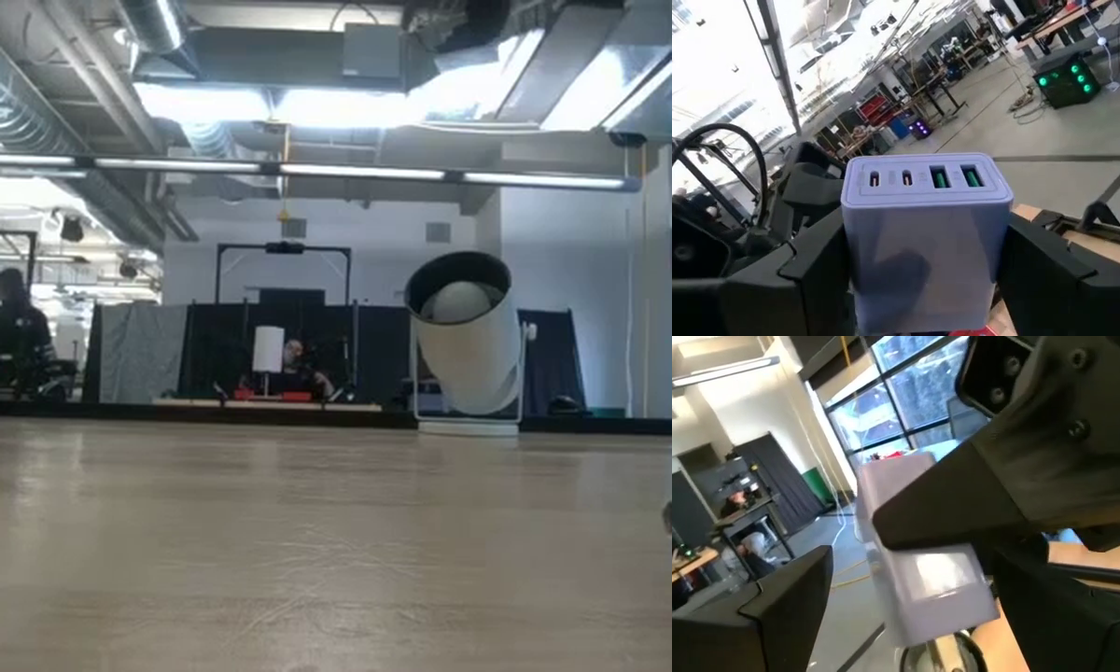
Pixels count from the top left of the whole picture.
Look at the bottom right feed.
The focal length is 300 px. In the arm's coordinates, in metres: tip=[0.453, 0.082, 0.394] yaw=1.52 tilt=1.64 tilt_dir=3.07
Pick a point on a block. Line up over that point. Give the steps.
Block: at (929, 573)
Spot straight below the gripper: (911, 559)
Gap right in the picture: about 0.005 m
Gap up in the picture: about -0.017 m
Picture right, in the arm's axes = (cos(yaw), sin(yaw)) = (cos(1.52), sin(1.52)) = (0.051, 0.999)
Picture up, in the arm's axes = (-sin(yaw), cos(yaw)) = (-0.999, 0.051)
Move = gap right * picture right + gap up * picture up = 0.005 * (0.051, 0.999) + (-0.017) * (-0.999, 0.051) = (0.017, 0.004) m
New position = tip + move = (0.453, 0.082) + (0.017, 0.004) = (0.470, 0.086) m
Length of the move = sqrt(0.017^2 + 0.004^2) = 0.017 m
Lined up to begin with (within 0.02 m)? 0.017 < 0.02, so yes
